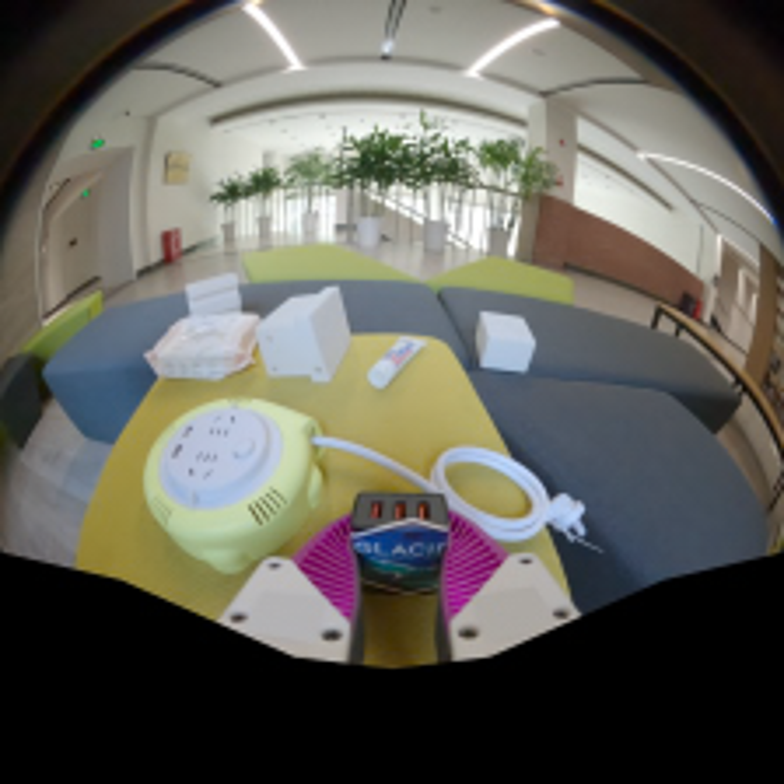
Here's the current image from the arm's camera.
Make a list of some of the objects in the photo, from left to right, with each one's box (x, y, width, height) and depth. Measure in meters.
- red fire extinguisher box: [161, 228, 21, 34], 3.399 m
- white box: [186, 273, 56, 42], 0.479 m
- green potted plant: [210, 175, 35, 67], 4.246 m
- green bench: [242, 245, 178, 39], 1.077 m
- green potted plant: [245, 168, 39, 74], 4.251 m
- white box: [256, 287, 94, 95], 0.298 m
- green potted plant: [287, 147, 45, 87], 4.414 m
- green potted plant: [336, 126, 74, 122], 2.900 m
- wet wipes package: [354, 494, 94, 101], 0.115 m
- white tube: [368, 336, 56, 52], 0.368 m
- green potted plant: [406, 112, 70, 140], 3.000 m
- green bench: [427, 256, 147, 48], 1.087 m
- white box: [476, 312, 60, 59], 0.447 m
- green potted plant: [476, 136, 49, 123], 2.981 m

